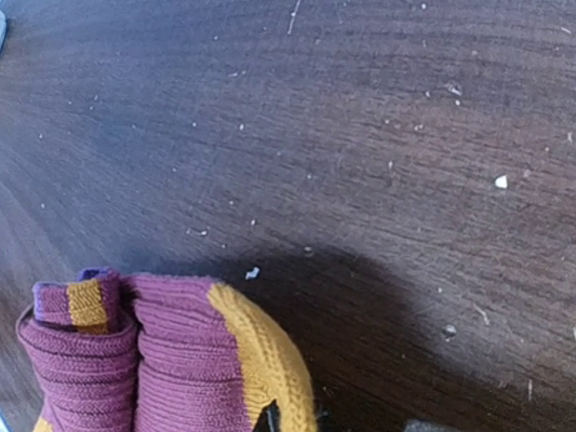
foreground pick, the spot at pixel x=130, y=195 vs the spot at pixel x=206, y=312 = The spot at pixel x=206, y=312.
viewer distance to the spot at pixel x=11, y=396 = 19.1cm.
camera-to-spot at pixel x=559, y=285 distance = 8.0cm.
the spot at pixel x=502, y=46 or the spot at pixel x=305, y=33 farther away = The spot at pixel x=305, y=33.
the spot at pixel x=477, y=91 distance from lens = 9.8cm.
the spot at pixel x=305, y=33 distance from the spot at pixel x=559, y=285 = 10.6cm.
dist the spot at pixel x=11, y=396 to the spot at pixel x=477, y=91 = 26.2cm.
